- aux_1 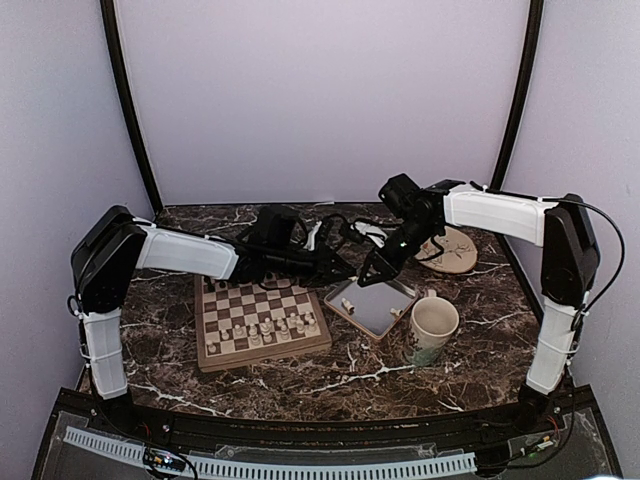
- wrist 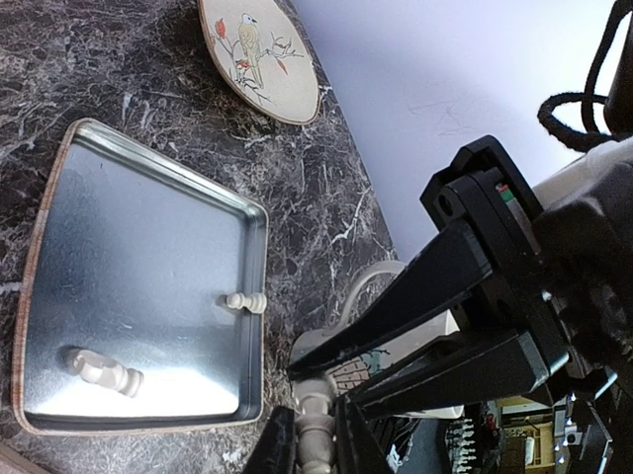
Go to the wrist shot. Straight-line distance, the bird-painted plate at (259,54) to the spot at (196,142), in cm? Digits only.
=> 15.2
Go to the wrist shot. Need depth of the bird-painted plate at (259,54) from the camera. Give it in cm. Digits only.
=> 32.8
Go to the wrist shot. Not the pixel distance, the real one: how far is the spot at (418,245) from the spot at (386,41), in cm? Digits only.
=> 38.4
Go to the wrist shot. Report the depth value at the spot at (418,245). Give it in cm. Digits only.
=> 64.0
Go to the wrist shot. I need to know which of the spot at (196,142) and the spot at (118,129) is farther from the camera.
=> spot at (196,142)
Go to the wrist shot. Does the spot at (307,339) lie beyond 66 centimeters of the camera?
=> No.
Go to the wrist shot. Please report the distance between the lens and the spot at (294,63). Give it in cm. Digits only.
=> 38.6
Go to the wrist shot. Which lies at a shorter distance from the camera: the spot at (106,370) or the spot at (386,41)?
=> spot at (106,370)
